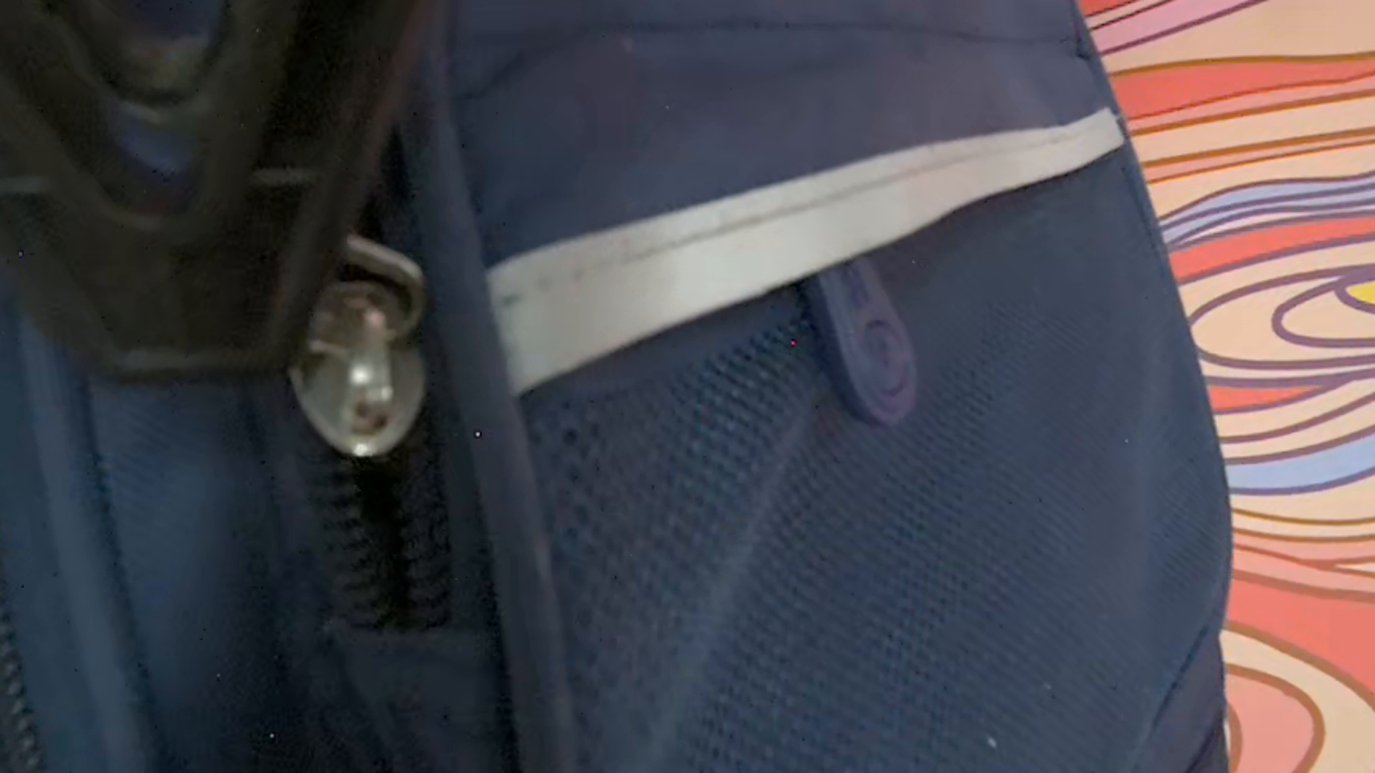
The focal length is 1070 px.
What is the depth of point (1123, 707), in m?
0.192
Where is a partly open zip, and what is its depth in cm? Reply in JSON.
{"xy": [379, 556], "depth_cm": 8.8}
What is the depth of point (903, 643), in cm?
14.0
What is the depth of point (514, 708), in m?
0.084
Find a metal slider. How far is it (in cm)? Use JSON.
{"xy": [360, 379], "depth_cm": 8.7}
